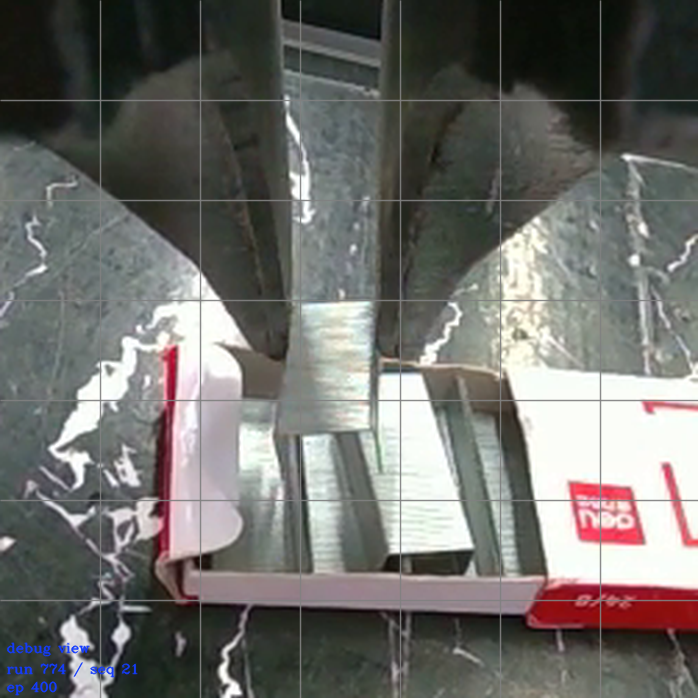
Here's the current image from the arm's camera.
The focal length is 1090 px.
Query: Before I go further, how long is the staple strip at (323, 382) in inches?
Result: 0.7 inches.
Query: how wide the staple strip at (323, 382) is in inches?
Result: 0.5 inches.
